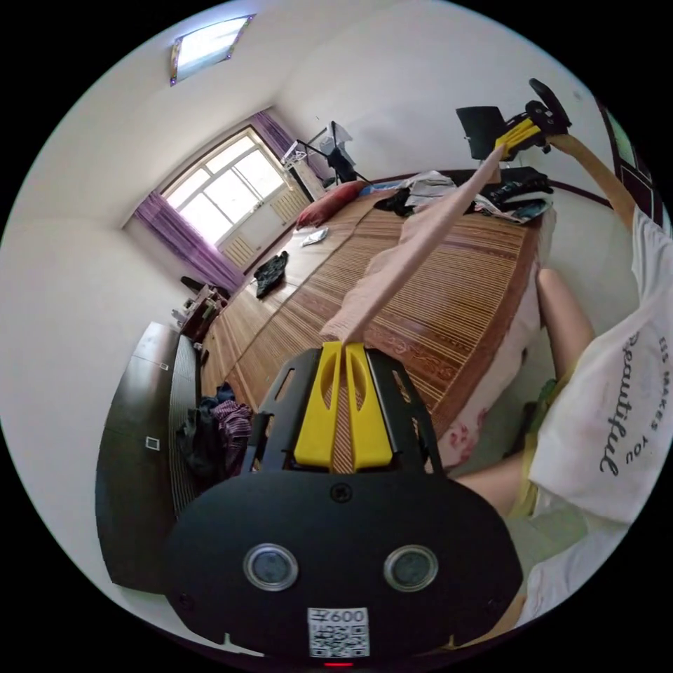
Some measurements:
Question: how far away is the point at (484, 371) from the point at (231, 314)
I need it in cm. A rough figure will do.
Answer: Approx. 209 cm

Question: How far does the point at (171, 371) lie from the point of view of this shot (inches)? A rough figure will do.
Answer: Approx. 51 in

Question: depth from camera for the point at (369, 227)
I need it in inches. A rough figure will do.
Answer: Approx. 49 in

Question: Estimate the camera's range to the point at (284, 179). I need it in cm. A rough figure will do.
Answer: Approx. 359 cm

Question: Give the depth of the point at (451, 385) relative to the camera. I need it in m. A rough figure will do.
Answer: Approx. 0.56 m

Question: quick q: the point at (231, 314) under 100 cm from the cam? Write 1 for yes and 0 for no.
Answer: 0

